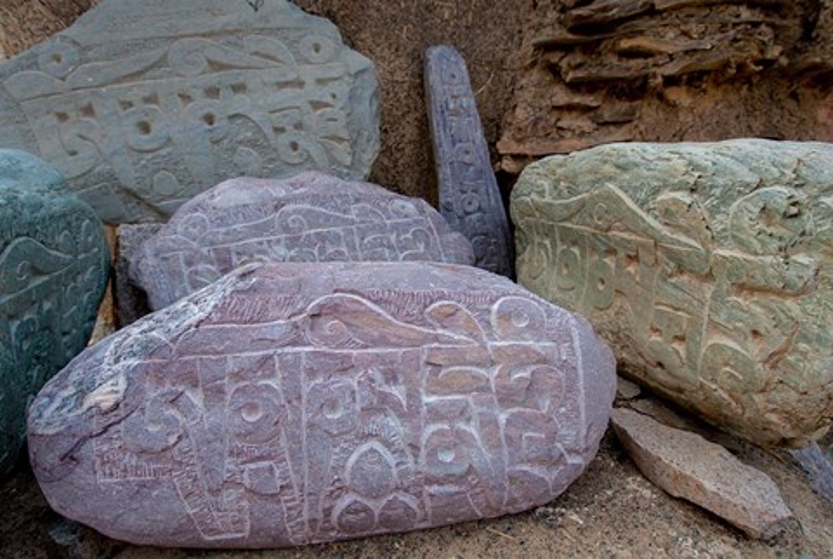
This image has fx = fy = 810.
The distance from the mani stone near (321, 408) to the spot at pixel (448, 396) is 3.8 inches.
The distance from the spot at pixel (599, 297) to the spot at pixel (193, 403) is 16.4 inches.
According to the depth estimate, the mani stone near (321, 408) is 23.7 inches from the camera.
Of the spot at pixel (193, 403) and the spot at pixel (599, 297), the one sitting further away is the spot at pixel (599, 297).
